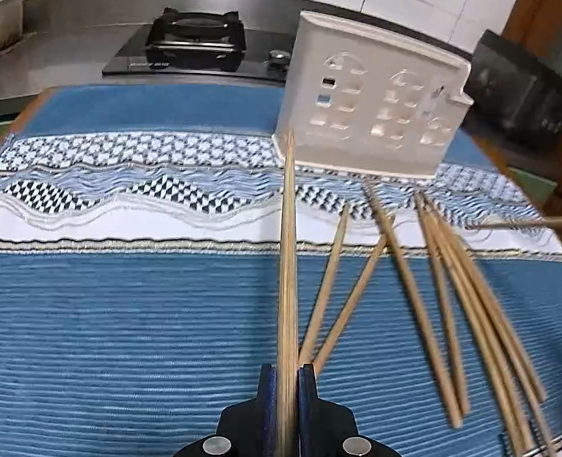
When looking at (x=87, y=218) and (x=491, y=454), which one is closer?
(x=491, y=454)

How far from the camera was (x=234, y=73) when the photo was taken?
23.21 inches

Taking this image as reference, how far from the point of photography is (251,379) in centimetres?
18.6

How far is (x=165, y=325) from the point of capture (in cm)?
19.9

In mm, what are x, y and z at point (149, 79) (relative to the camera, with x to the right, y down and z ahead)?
(-216, -253, 535)

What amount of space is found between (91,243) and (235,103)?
0.938 ft

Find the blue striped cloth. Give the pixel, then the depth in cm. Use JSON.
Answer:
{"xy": [82, 327], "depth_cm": 18.5}

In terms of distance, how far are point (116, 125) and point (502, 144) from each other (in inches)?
30.59

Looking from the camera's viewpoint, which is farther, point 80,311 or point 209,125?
point 209,125

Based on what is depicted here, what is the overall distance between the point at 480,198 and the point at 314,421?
0.40 meters

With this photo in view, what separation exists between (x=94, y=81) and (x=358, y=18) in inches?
30.66

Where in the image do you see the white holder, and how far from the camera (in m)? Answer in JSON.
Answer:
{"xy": [370, 107], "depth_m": 0.317}

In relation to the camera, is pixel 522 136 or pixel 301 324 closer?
pixel 301 324

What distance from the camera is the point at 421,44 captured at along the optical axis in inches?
13.17

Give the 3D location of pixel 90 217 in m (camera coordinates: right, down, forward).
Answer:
(-0.146, -0.013, 0.249)

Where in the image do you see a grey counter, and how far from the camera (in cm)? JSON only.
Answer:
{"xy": [76, 33], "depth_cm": 74.5}

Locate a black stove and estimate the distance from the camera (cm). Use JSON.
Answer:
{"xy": [197, 33], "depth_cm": 66.6}

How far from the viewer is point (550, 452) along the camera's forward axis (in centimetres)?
17.0

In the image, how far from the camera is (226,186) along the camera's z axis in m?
0.30

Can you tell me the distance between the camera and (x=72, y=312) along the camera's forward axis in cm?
19.0

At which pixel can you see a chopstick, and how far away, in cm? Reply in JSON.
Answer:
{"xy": [288, 268], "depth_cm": 15.7}

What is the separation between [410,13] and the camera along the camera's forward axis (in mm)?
938
